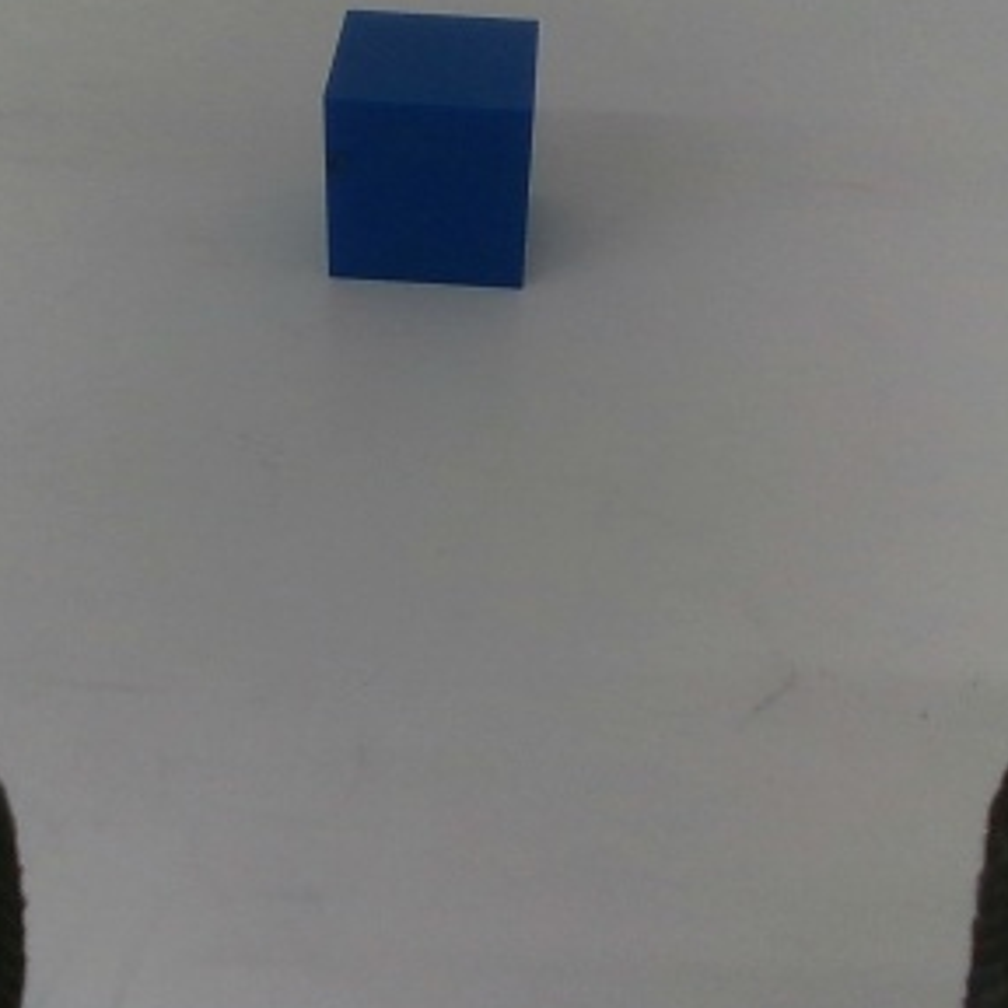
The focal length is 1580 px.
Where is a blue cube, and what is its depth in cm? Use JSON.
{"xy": [439, 145], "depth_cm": 38.6}
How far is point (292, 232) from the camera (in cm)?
44.0
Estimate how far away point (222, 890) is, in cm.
26.9
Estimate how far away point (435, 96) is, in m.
0.38
